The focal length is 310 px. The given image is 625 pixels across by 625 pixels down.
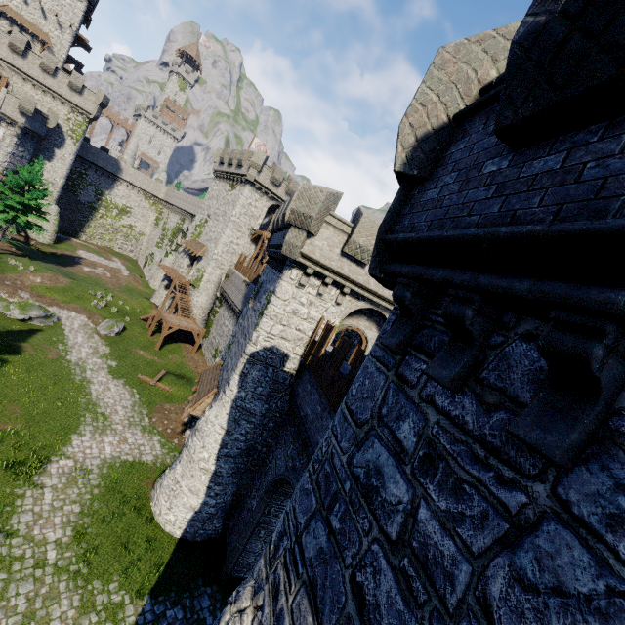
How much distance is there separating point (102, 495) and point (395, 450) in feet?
56.8

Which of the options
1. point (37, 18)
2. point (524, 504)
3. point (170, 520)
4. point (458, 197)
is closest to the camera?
point (524, 504)

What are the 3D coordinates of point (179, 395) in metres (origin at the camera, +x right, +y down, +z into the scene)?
(-11.03, 6.83, 25.86)

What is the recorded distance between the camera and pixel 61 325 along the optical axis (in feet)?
90.0

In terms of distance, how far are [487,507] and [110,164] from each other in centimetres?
6948

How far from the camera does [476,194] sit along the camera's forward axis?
2.99 metres

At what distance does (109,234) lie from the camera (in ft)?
192

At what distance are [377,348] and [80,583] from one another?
14.8 m

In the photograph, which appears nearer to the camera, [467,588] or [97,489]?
[467,588]

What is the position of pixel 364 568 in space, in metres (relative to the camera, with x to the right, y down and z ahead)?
(0.48, 2.37, 2.89)

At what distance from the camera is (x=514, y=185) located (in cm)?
258

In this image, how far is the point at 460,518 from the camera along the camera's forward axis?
2301 millimetres

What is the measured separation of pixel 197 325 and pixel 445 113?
33931mm

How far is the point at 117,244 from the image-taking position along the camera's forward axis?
5966cm

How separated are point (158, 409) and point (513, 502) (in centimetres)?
2503

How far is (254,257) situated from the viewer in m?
37.1

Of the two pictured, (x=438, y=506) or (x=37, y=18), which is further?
(x=37, y=18)

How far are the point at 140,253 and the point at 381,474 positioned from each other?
70672mm

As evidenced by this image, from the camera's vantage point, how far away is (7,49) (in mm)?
37844

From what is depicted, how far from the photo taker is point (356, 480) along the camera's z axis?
3520 mm

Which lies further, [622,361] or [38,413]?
[38,413]

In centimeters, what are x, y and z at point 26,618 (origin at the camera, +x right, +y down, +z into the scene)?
(-895, 959, 979)

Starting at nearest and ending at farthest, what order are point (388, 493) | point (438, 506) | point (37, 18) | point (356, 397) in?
point (438, 506) → point (388, 493) → point (356, 397) → point (37, 18)
